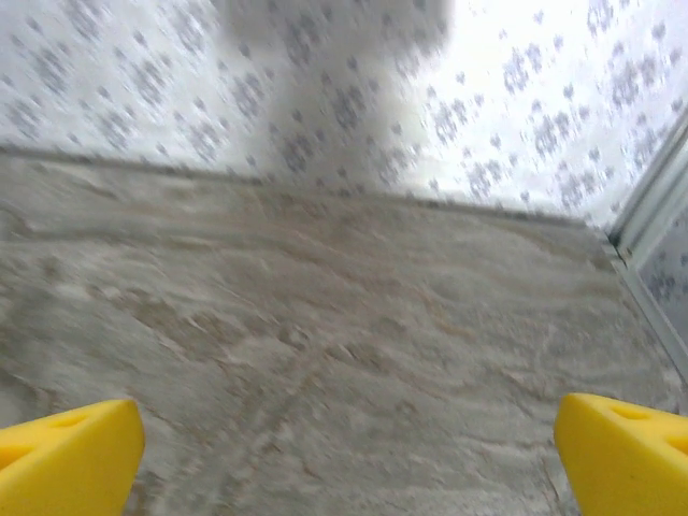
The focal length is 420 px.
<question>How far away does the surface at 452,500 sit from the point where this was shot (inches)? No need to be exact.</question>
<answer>10 inches</answer>
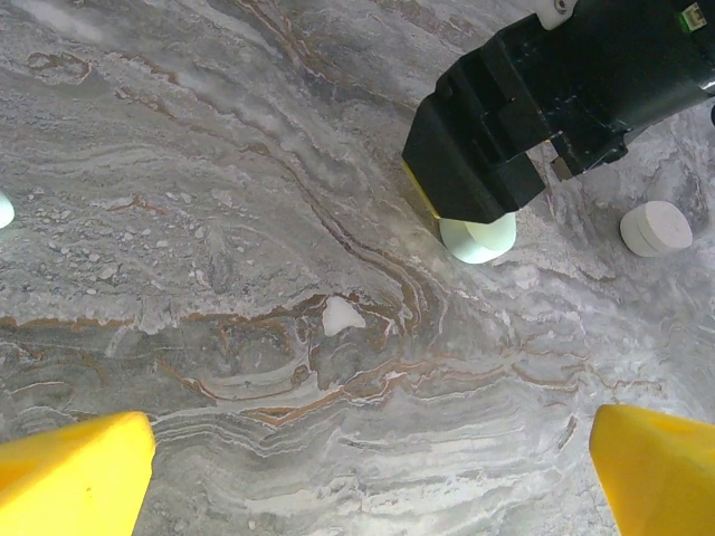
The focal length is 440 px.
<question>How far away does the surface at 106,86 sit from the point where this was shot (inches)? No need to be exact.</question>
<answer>7 inches</answer>
